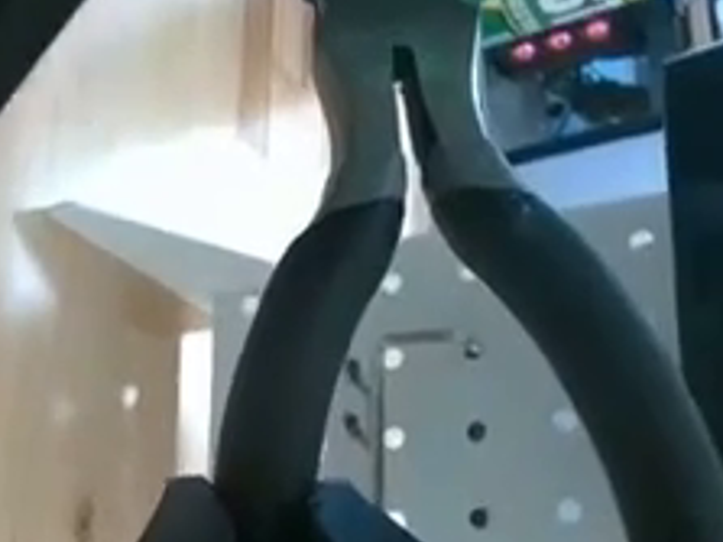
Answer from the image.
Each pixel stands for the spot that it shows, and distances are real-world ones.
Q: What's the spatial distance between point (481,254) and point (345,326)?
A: 0.7 in
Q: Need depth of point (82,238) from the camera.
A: 12.7 in
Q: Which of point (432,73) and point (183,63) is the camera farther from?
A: point (183,63)
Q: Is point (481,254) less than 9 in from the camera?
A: yep
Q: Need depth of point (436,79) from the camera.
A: 4.8 in
